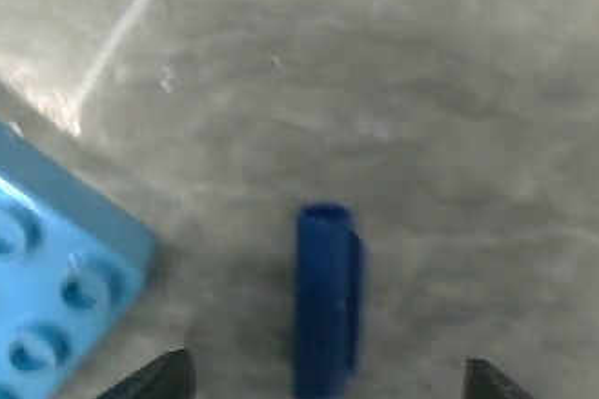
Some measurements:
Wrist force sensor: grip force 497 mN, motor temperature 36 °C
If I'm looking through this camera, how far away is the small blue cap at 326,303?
About 144 mm.

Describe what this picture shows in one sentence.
A dark blue object like a pen cap and part of a light blue toy building block are on a mottled grey surface, with dark gripper tips at the bottom edge.

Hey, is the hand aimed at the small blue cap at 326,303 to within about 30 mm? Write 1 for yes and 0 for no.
1

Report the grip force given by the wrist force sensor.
The grip force is 497 mN.

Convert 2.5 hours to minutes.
150 minutes

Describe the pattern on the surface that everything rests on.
Mottled grey with faint streaks

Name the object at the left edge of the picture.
It is a light blue toy building block with round studs.

